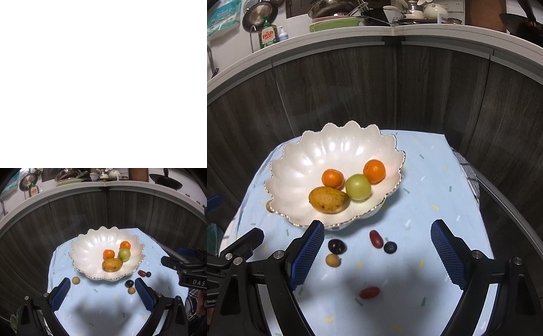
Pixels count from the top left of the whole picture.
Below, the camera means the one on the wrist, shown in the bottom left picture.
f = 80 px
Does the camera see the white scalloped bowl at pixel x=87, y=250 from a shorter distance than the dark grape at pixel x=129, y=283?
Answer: no
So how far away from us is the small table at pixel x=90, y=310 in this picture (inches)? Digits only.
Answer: 7.5
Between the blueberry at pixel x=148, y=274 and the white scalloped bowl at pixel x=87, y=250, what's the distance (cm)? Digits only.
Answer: 27.2
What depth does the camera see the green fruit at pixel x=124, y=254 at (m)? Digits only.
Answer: 0.279
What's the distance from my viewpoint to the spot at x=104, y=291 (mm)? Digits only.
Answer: 235
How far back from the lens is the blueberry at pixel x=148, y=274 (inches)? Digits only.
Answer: 9.8
